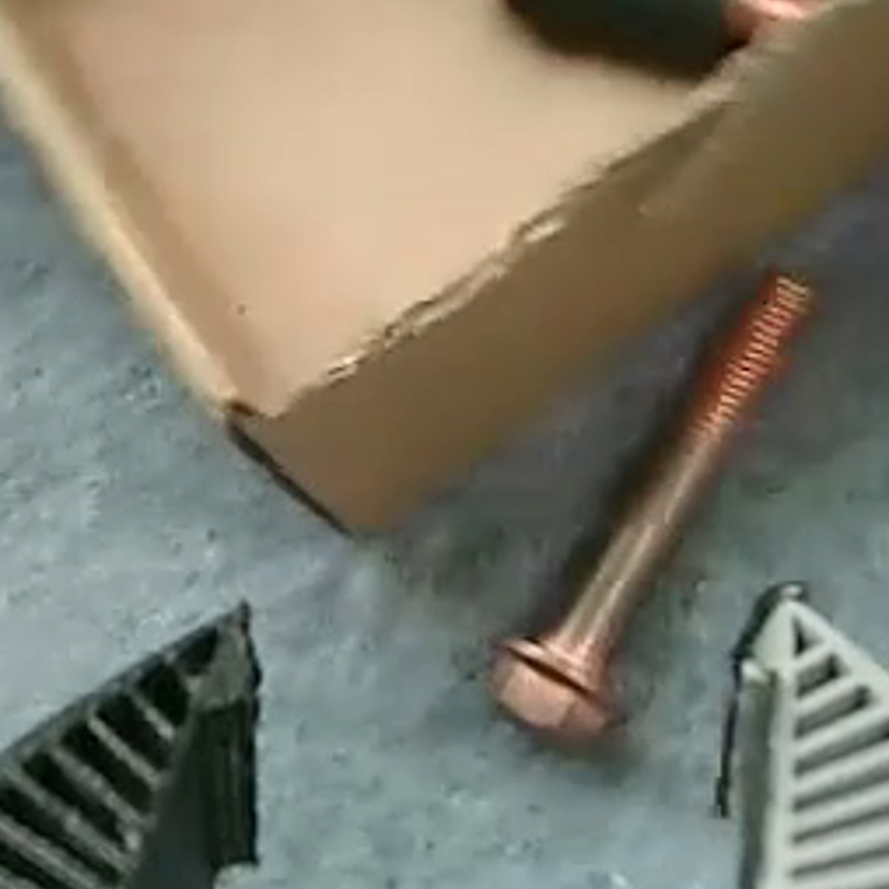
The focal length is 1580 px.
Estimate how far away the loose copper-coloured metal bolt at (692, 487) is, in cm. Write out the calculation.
Physical span ≈ 7.1 cm
Edges: (529, 726), (808, 319)
Span in pixels = sqrt((808 - 529)^2 + (726 - 319)^2) = 493 px
Distance = focal length * physical span / span in pixels = 1580 * 7.1 / 493 = 22.8 cm
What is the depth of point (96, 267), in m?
0.277
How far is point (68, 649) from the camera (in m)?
0.250
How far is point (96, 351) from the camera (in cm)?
27.0
